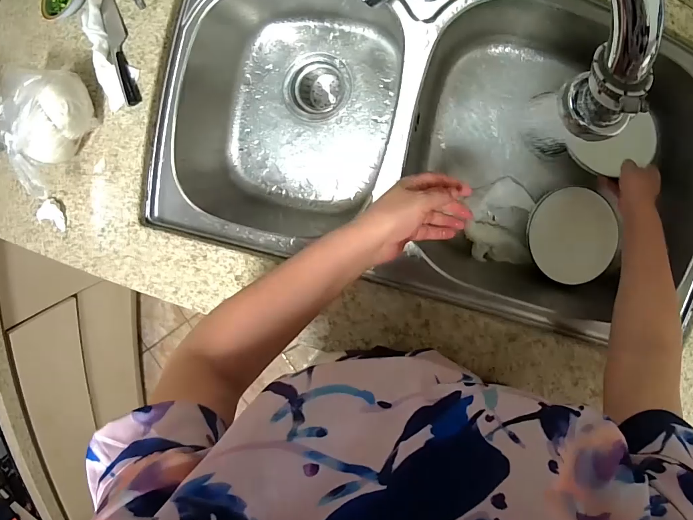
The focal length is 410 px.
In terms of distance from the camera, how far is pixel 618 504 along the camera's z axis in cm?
16.6

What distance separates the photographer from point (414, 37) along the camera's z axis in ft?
1.443

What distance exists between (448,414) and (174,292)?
442mm

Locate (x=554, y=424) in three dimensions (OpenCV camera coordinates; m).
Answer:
(0.131, 0.102, 0.221)

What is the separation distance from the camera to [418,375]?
0.287m

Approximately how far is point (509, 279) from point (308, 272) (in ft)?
1.142

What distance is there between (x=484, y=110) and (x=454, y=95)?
0.177ft

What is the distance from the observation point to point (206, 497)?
0.566 feet

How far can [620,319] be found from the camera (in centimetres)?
36.3

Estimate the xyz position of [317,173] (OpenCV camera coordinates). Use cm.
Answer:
(-4.7, -14.0, 65.6)

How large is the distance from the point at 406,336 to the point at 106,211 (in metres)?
0.477

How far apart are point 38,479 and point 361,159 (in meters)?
1.387

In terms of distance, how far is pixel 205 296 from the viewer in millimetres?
549

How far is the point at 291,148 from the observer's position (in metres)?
0.652

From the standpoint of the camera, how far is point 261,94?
25.20 inches

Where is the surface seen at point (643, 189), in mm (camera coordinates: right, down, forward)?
(363, -96, 409)

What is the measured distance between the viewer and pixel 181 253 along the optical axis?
544 mm
